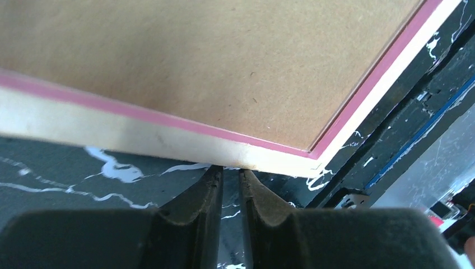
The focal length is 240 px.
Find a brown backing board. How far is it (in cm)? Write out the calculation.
Position in the image: (250, 66)
Edges: (26, 74), (363, 74)
Size in pixels = 363 - 26 = 337 px
Physical size ≈ 16.6 cm
Distance = focal length × physical size / size in pixels = 240 × 16.6 / 337 = 11.8 cm
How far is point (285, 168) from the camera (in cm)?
16.9
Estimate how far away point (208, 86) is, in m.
0.110
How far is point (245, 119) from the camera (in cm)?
13.3
